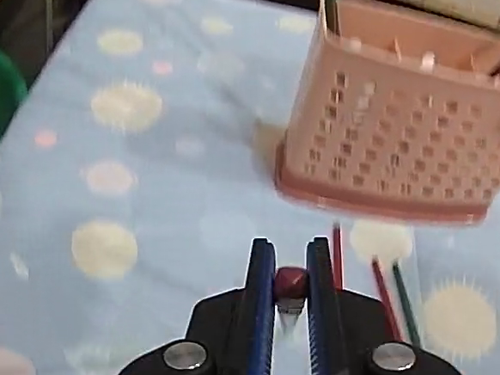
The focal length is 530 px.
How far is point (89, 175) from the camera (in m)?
0.371
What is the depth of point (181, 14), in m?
0.555
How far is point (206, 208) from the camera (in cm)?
37.7
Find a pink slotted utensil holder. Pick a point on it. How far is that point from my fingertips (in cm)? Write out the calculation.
Where the fingertips would meet: at (289, 252), depth: about 13.1 cm
Pink slotted utensil holder: at (400, 126), depth: about 35.0 cm
Ahead = object depth - fingertip depth = 35.0 - 13.1 = 21.9 cm
Right of the fingertips: about 7.4 cm
Down from the fingertips: about -2.7 cm
Distance = sqrt(ahead^2 + right^2 + down^2) = sqrt(21.9^2 + 7.4^2 + (-2.7)^2) = 23.3 cm
